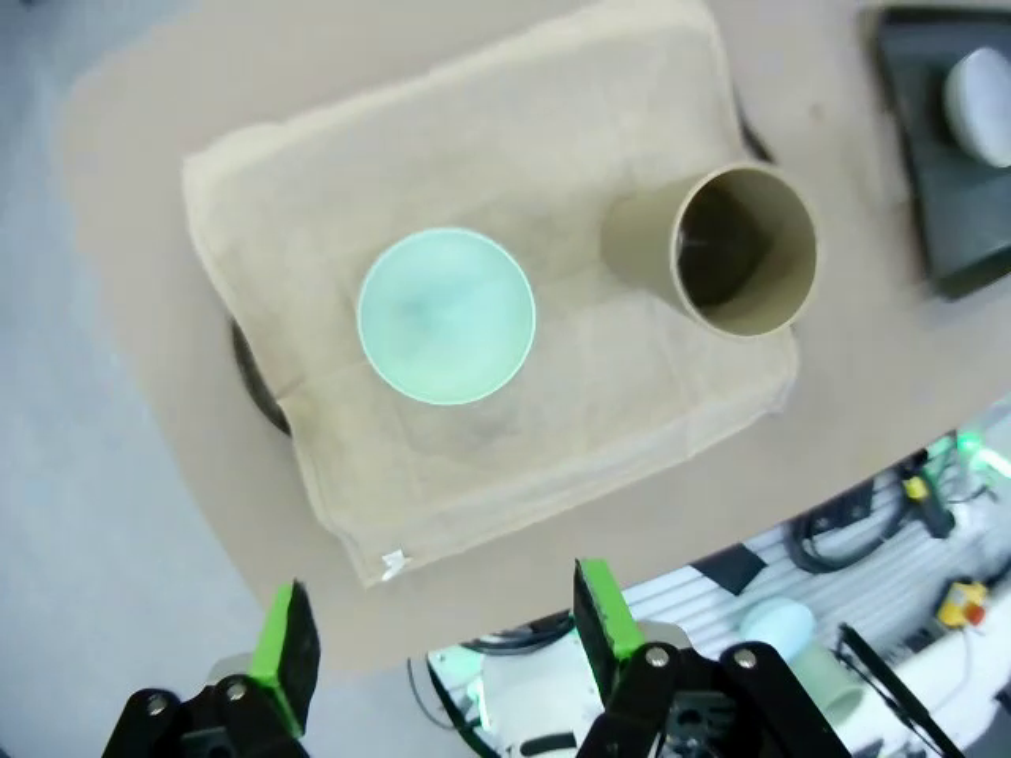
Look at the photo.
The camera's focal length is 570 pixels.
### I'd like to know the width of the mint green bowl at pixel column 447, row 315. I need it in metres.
0.114 m

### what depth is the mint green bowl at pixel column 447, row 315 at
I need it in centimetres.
39.4 cm

